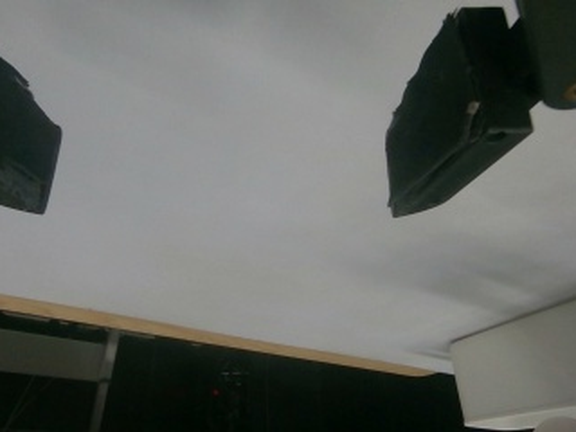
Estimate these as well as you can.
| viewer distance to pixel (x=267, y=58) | 0.177 m |
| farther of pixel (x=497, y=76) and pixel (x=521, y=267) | pixel (x=521, y=267) |
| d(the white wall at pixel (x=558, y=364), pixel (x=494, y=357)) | 0.066 m |
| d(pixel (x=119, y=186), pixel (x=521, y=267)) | 0.335 m |
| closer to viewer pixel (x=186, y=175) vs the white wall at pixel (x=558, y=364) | pixel (x=186, y=175) |
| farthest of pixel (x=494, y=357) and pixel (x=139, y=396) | pixel (x=139, y=396) |
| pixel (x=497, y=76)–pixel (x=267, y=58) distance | 0.131 m |
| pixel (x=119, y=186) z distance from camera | 0.239 m |
